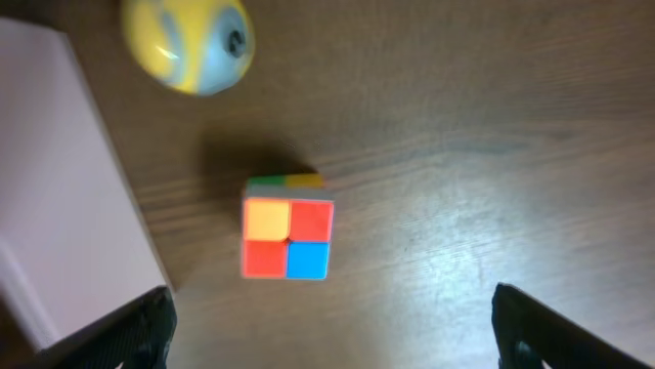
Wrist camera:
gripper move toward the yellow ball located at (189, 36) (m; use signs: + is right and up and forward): (-0.062, 0.070, 0.092)
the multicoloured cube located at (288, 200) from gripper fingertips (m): 0.096
